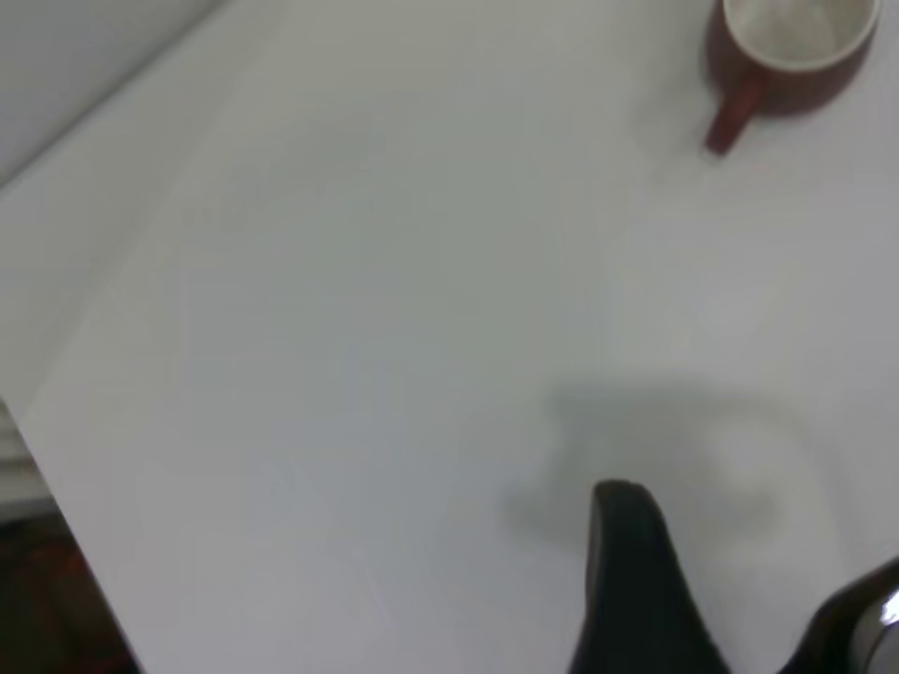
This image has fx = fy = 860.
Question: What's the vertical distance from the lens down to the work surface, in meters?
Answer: 0.593 m.

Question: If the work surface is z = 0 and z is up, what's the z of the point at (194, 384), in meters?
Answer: 0.000 m.

